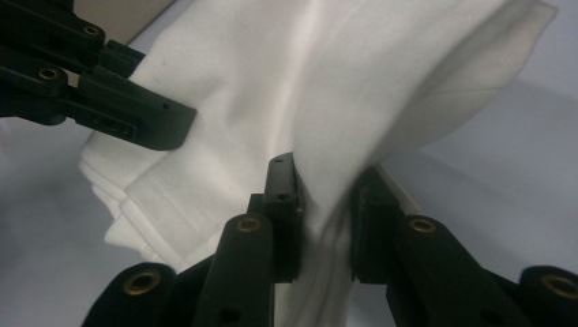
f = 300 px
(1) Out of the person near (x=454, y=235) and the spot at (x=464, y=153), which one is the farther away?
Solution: I can't see the person here.
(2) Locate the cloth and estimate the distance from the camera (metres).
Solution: (x=355, y=75), 0.083 metres
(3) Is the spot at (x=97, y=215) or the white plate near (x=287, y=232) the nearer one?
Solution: I don't see a white plate.
